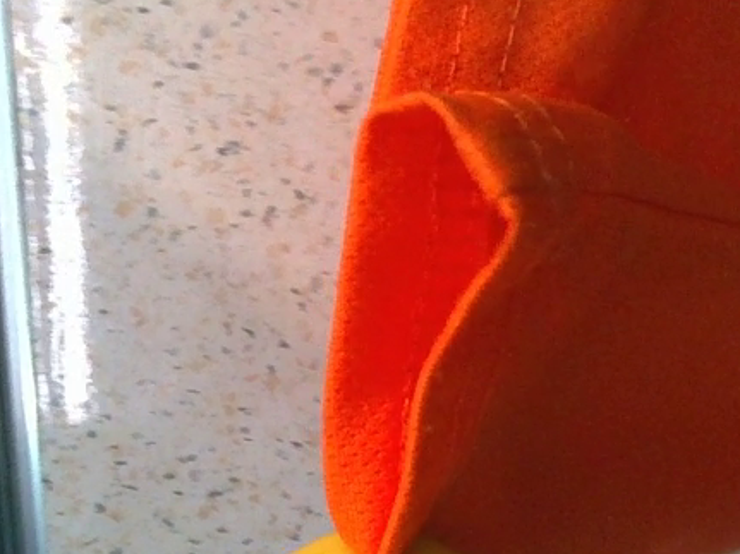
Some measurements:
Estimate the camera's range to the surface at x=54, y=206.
That's 15.4 cm.
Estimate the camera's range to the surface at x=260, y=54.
That's 15.3 cm.
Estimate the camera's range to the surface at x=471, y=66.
That's 13.0 cm.
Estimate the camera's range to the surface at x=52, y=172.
That's 15.3 cm.
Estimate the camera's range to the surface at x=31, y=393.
That's 16.2 cm.
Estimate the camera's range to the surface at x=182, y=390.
That's 16.4 cm.
